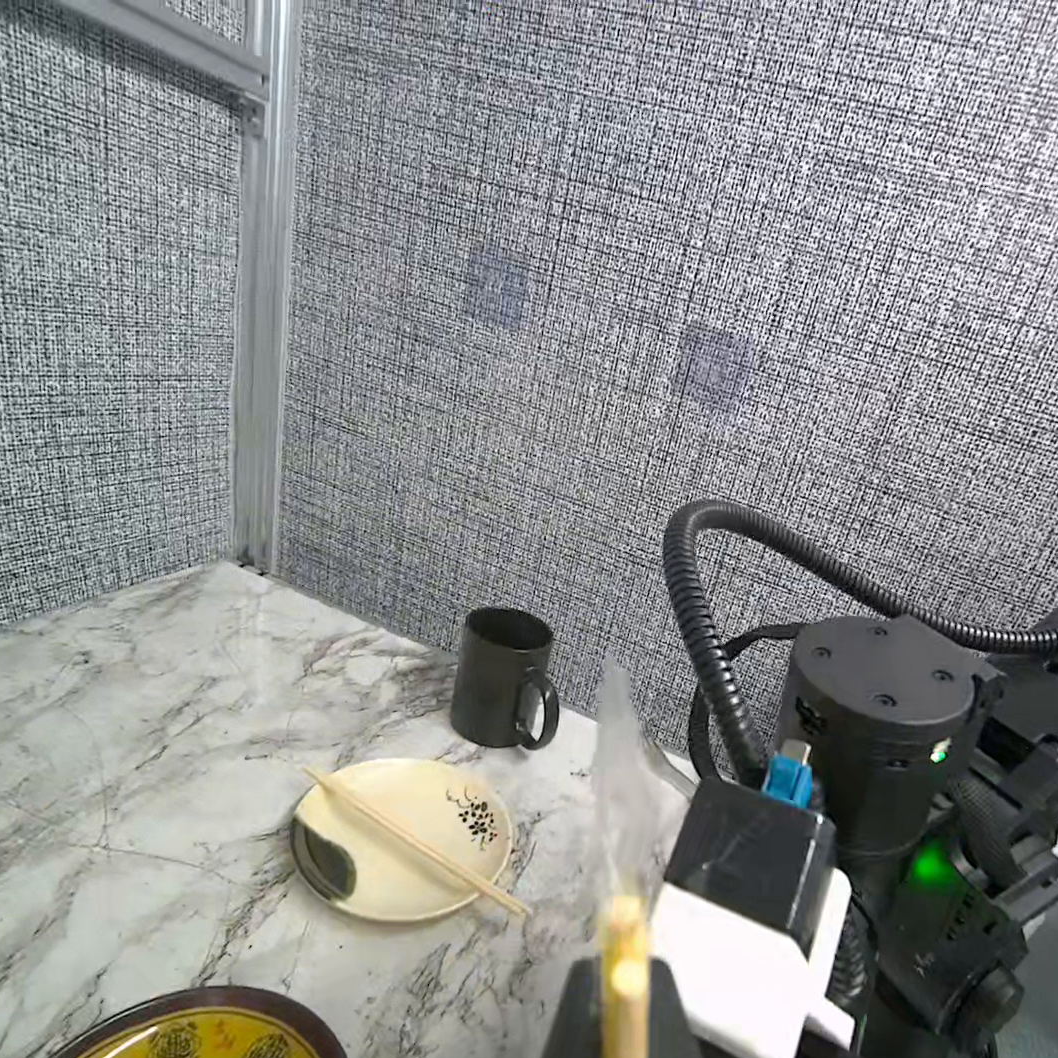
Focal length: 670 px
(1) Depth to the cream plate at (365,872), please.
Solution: 44.1 centimeters.
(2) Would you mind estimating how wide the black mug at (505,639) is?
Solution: 8.0 centimeters.
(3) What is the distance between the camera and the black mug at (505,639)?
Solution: 62.4 centimeters.
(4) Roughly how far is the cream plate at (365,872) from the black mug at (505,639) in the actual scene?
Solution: 23.7 centimeters.
